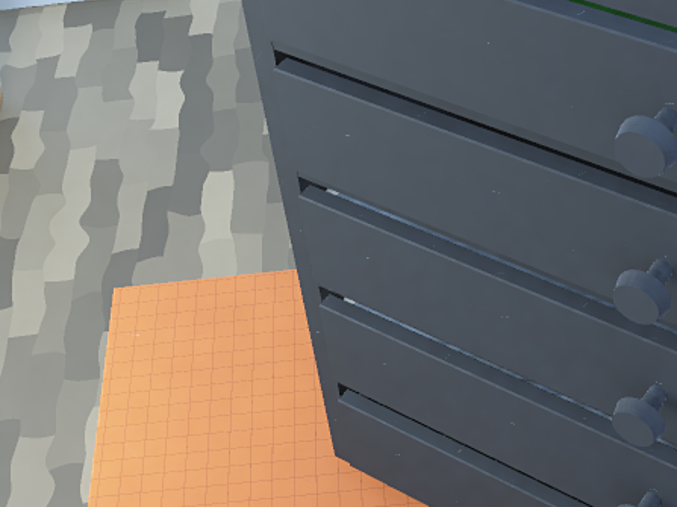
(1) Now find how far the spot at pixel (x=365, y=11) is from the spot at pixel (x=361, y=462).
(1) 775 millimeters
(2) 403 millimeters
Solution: 2
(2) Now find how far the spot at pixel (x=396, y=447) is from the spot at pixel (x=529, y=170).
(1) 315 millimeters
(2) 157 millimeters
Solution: 1
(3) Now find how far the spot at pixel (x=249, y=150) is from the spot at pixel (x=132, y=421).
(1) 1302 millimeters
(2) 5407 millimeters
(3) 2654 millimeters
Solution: 1
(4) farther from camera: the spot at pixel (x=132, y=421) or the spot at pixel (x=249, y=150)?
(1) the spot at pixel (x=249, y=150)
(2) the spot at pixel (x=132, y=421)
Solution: 1
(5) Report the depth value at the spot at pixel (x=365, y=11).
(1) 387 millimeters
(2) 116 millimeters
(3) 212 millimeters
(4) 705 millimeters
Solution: 4
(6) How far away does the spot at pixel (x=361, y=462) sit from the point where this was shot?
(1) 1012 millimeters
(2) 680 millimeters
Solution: 1
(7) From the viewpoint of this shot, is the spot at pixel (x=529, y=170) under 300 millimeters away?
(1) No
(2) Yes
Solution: 1
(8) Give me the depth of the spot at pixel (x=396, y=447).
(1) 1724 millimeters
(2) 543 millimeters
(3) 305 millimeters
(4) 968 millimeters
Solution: 4
